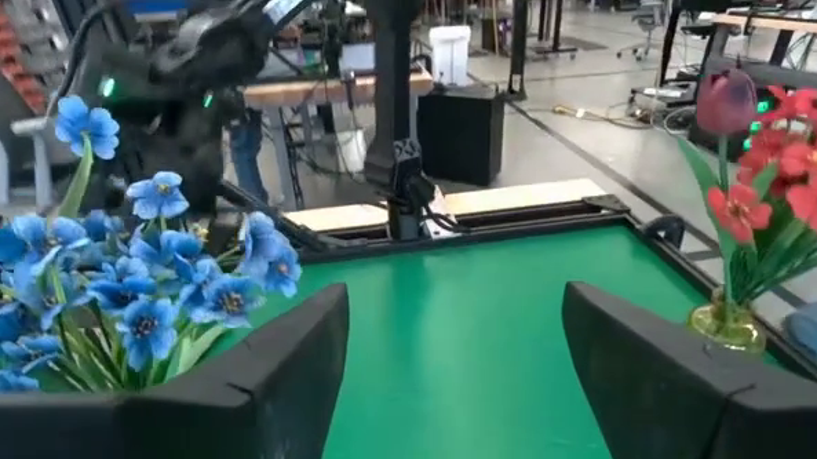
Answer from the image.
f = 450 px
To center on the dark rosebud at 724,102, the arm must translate right.
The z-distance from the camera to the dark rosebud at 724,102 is 12 in.
